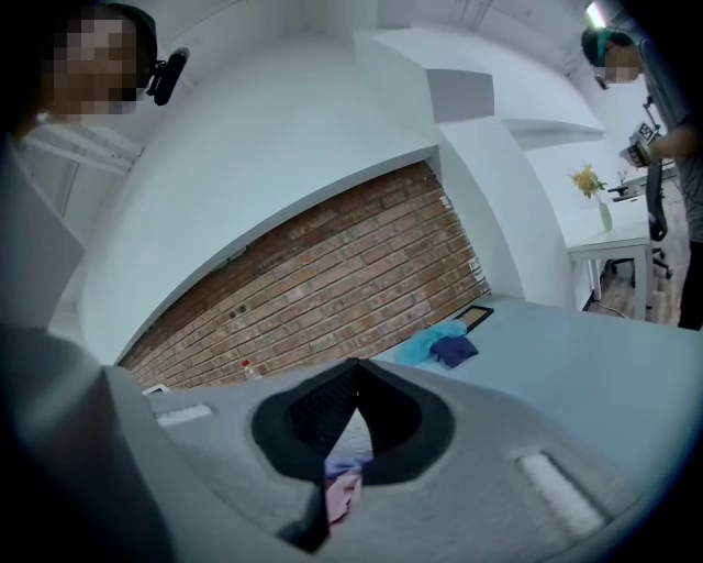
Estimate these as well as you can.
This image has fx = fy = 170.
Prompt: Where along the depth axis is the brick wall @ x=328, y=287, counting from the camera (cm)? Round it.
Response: 67 cm

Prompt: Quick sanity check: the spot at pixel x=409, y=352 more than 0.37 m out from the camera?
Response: yep

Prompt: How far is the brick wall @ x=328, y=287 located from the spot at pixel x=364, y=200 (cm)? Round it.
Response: 40 cm

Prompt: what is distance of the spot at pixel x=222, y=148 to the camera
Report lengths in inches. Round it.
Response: 21 in

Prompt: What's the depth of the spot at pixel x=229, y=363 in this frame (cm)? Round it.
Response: 68 cm

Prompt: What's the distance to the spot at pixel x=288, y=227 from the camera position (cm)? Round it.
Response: 67 cm

